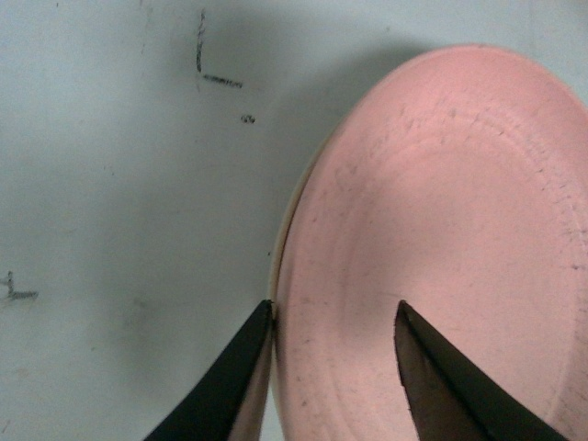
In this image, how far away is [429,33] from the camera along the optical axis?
20.0cm

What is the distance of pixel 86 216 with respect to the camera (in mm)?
133

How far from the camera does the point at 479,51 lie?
0.495ft

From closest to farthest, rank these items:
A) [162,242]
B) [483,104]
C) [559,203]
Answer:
[162,242]
[483,104]
[559,203]

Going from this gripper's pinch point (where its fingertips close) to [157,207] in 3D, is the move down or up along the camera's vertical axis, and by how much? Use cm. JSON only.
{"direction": "up", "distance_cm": 2.9}

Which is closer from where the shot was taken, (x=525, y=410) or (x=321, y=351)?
(x=525, y=410)

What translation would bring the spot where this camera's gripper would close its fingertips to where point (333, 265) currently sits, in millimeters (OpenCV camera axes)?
(7, -6, 39)

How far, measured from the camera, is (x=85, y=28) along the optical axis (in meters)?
0.139

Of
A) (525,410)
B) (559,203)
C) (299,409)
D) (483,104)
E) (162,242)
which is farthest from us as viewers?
(559,203)

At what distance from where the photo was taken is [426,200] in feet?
0.538

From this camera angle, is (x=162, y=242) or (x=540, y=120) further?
(x=540, y=120)

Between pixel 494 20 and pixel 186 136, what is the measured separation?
7.99 inches

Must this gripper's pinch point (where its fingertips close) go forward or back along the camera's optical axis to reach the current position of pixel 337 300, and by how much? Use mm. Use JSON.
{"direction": "forward", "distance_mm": 40}

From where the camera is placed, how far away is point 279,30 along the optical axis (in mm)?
169

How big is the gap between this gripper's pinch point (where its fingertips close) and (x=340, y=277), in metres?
0.042

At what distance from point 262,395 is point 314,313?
0.047 m

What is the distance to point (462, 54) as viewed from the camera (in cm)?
14.8

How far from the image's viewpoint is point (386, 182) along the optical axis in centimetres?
15.5

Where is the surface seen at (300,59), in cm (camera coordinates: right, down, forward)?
(0.3, -7.8, 17.1)

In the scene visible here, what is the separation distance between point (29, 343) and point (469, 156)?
0.196 m

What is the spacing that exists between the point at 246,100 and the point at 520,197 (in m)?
0.146

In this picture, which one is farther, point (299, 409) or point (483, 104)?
point (483, 104)

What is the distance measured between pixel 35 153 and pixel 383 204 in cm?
13.3

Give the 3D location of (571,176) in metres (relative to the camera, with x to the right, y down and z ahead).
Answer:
(0.149, -0.026, 0.194)

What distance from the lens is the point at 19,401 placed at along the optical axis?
0.120 metres

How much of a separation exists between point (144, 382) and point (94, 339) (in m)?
0.024

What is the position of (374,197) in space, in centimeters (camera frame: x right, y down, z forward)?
(3.4, -1.2, 15.3)
